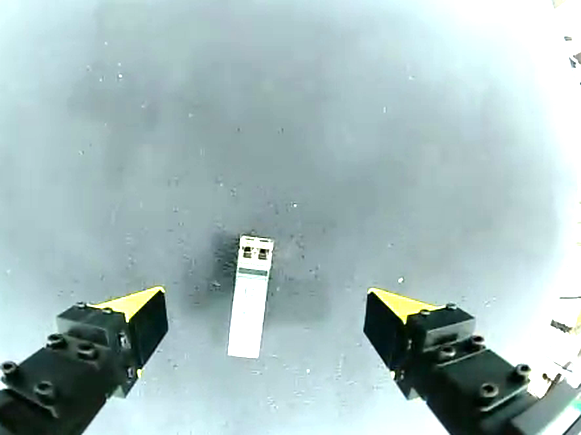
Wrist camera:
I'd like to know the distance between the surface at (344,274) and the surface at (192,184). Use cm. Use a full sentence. The estimated distance from the surface at (192,184) to the surface at (344,274) is 8.0 centimeters.
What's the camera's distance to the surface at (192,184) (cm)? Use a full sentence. The distance between the lens and the surface at (192,184) is 11.6 centimeters.
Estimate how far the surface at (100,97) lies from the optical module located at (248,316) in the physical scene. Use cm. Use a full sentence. The 3D distance between the optical module located at (248,316) and the surface at (100,97) comes to 13.4 centimeters.
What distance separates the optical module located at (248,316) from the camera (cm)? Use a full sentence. The distance from the camera to the optical module located at (248,316) comes out to 11.5 centimeters.
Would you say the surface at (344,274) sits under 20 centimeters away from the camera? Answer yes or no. Yes
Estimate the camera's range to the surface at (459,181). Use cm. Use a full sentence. In camera coordinates, the surface at (459,181) has a depth of 13.2 centimeters.
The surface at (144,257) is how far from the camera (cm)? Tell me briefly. The surface at (144,257) is at a depth of 11.3 centimeters.
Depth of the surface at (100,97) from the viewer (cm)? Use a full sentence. In camera coordinates, the surface at (100,97) has a depth of 11.0 centimeters.
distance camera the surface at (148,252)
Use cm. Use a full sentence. Relative to the camera, the surface at (148,252) sits at a depth of 11.4 centimeters.
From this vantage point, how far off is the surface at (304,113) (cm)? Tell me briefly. The surface at (304,113) is at a depth of 12.2 centimeters.
